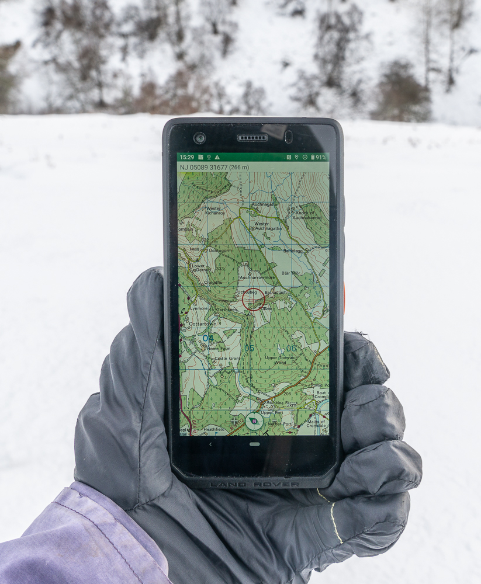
Looking through the camera, the phone @ column 253, row 301 is about 0.235 metres away.
The spot at pixel column 395, row 489 sits 0.214 metres from the camera.
Along the camera's viewing axis, the spot at pixel column 177, row 149 is 0.233 metres out.
The depth at the spot at pixel column 225, row 190 is 0.232 metres.
From the phone @ column 253, row 301 to the spot at pixel column 225, row 190 it is 0.049 metres.
